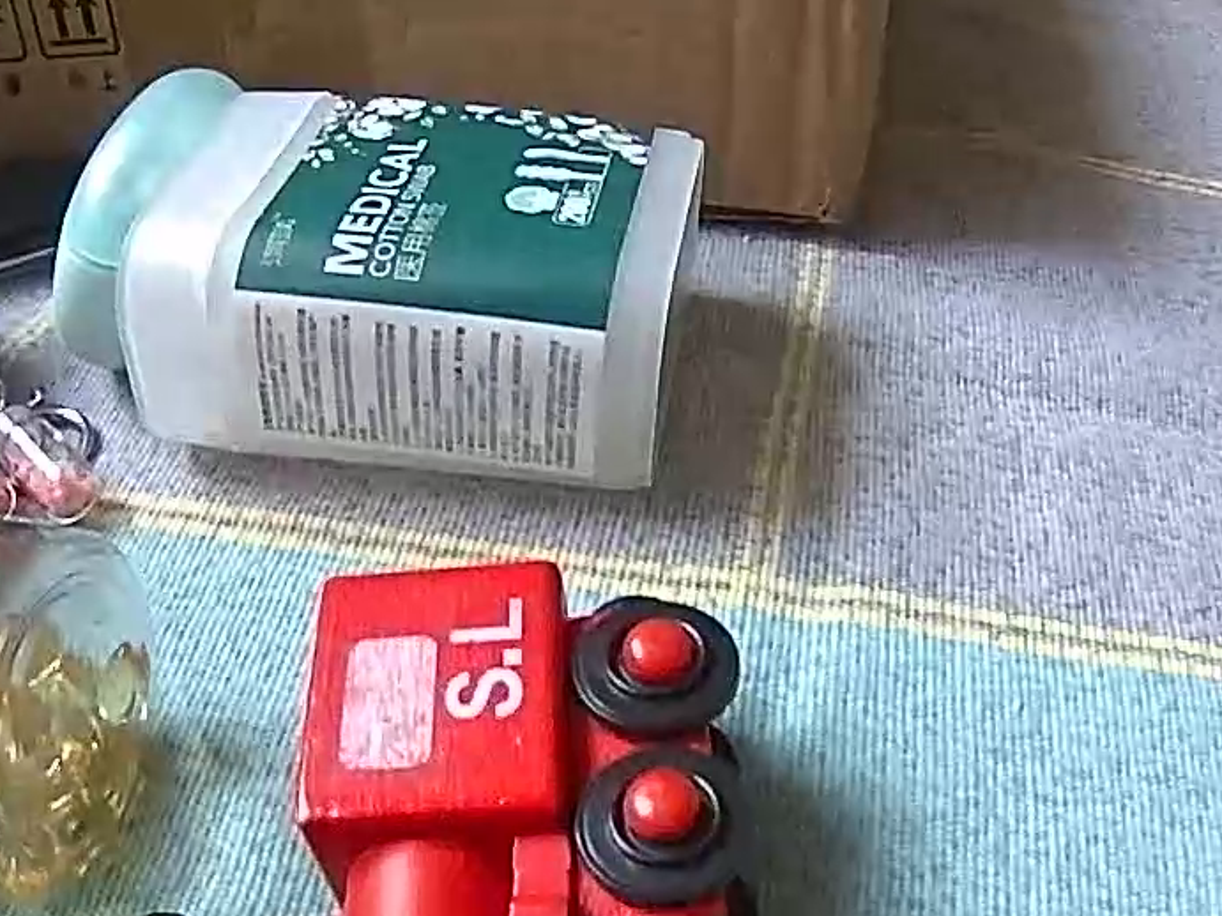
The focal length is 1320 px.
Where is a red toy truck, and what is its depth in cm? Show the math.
Pixel: (511, 803)
Opposite edges: (300, 764), (738, 821)
Apparent size = √((738 - 300)² + (821 - 764)²) = 442 px
Physical size ≈ 4.8 cm
Distance from the camera = focal length · physical size / apparent size = 1320 · 4.8 / 442 = 14.3 cm
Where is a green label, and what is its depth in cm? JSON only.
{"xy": [492, 213], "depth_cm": 18.7}
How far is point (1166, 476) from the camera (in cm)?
21.5
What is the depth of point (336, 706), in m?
0.146
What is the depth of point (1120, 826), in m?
0.170
